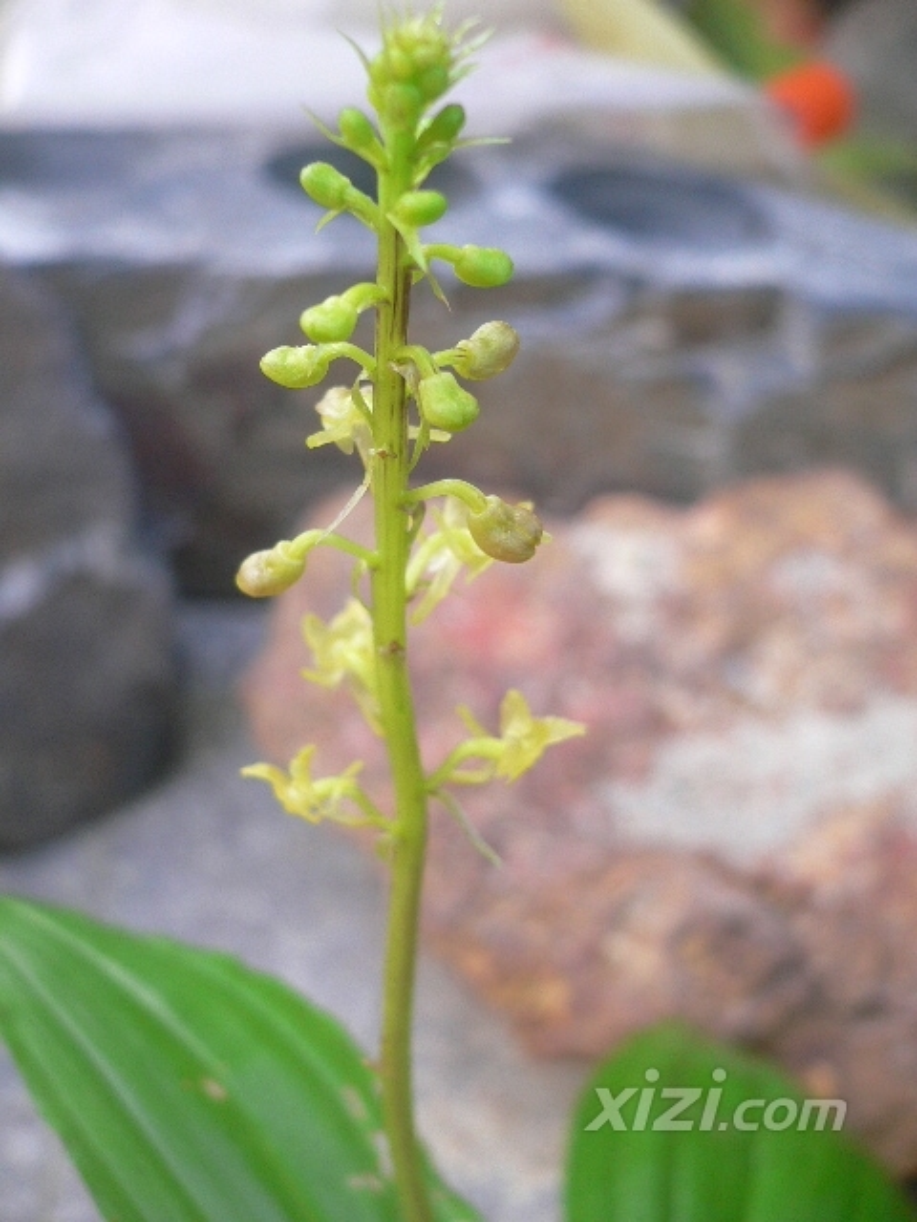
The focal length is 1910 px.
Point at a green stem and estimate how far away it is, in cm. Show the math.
Position in the image: (396, 709)
Endpoints: (396, 159), (411, 1221)
Size in pixels = √((411 − 396)² + (1221 − 159)²) = 1062 px
Actual size ≈ 10.5 cm
Distance from the camera = focal length × actual size ÷ size in pixels = 1910 × 10.5 ÷ 1062 = 18.9 cm
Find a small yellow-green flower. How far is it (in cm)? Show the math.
Position in the image: (344, 655)
Endpoints: (333, 619), (377, 732)
Size in pixels = √((377 − 333)² + (732 − 619)²) = 121 px
Actual size ≈ 1.3 cm
Distance from the camera = focal length × actual size ÷ size in pixels = 1910 × 1.3 ÷ 121 = 20.5 cm
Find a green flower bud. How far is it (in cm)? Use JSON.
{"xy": [507, 531], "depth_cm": 17.3}
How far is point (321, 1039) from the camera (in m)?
0.27
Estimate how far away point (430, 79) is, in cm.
15.8
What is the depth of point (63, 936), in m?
0.26
